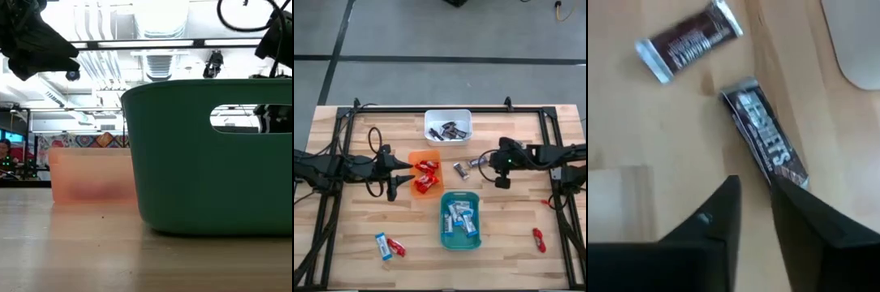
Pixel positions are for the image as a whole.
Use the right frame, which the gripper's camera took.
Is the gripper going to be short of the dark brown candy at (766, 134) even after moving 15cm in the direction it points? Yes or no? -> no
How far should the hand move laterally to line up with the dark brown candy at (766, 134)? Use centimetres. -> 0.8cm to the right, approximately.
